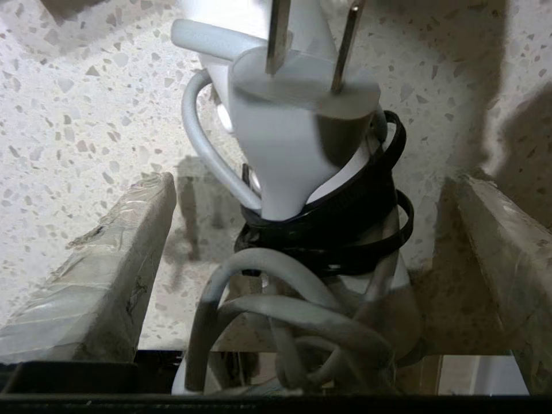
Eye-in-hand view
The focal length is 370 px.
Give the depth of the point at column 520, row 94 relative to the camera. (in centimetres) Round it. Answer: Around 13 centimetres
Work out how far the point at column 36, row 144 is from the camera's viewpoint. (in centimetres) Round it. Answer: Around 15 centimetres
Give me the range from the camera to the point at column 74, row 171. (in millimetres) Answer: Around 149 millimetres
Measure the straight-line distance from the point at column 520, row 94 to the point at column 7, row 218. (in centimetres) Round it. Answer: Around 21 centimetres
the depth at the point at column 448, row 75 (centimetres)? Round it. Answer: Around 13 centimetres
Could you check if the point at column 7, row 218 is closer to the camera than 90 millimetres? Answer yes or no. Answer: No
